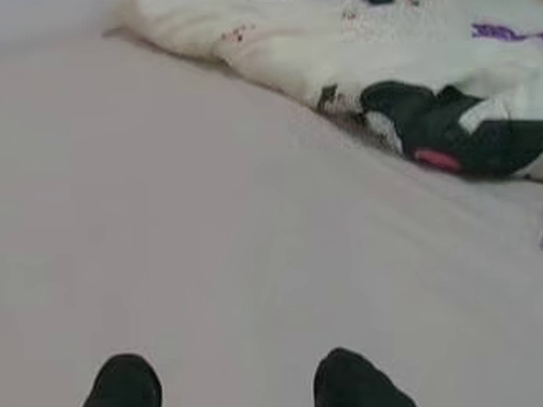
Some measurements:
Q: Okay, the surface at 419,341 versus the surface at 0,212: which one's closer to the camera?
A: Pretty sure it's the surface at 419,341.
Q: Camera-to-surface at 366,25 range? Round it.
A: 0.80 metres from the camera.
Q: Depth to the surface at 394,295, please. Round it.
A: 0.48 metres from the camera.
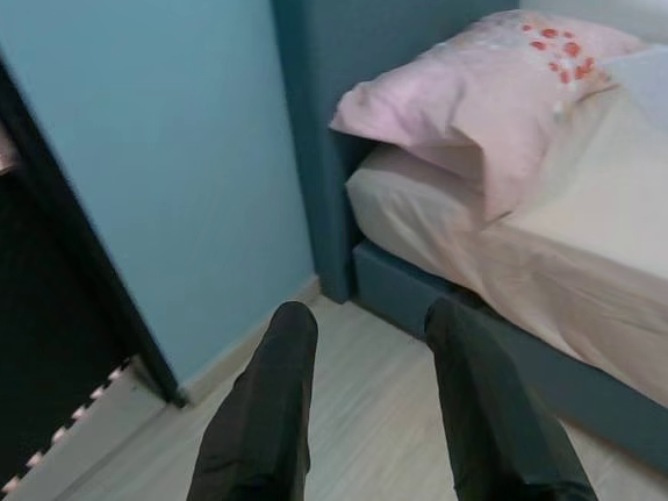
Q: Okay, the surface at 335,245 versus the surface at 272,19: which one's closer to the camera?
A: Pretty sure it's the surface at 272,19.
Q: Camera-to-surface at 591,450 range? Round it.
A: 0.90 metres from the camera.
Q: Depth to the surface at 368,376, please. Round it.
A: 1.07 metres from the camera.
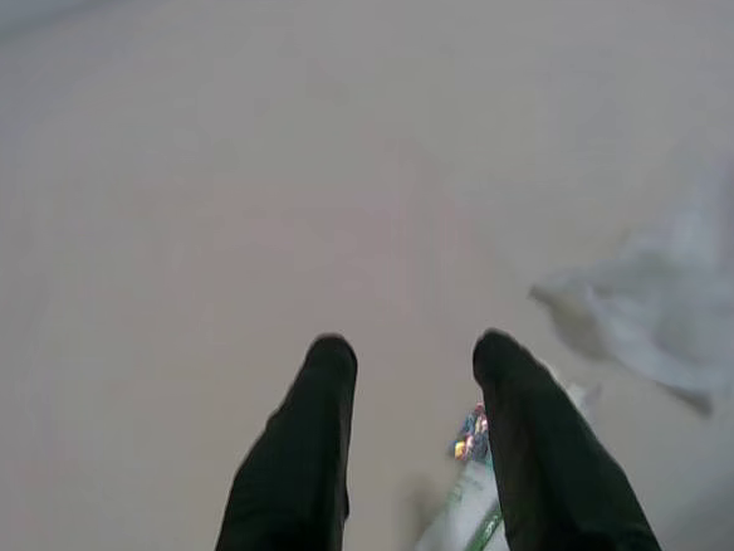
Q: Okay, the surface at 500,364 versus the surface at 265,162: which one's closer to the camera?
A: Pretty sure it's the surface at 500,364.
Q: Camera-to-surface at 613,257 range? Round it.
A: 0.28 metres from the camera.
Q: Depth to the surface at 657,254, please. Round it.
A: 0.27 metres from the camera.
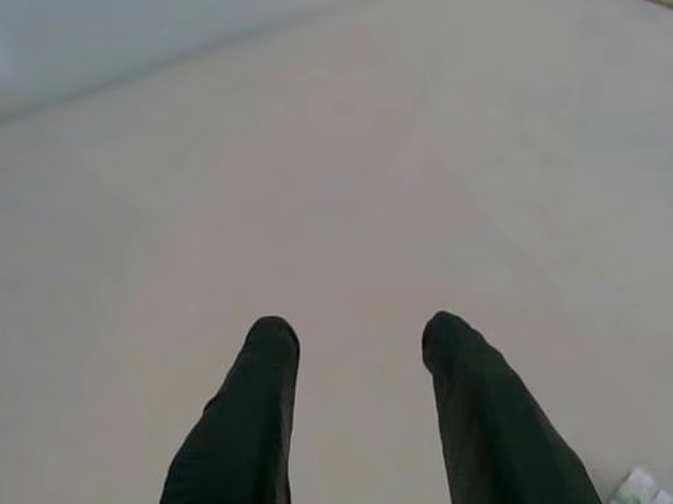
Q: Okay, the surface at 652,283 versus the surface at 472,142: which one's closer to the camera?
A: Pretty sure it's the surface at 652,283.
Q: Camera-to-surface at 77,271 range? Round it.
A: 0.57 metres from the camera.
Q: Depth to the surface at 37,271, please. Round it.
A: 0.58 metres from the camera.
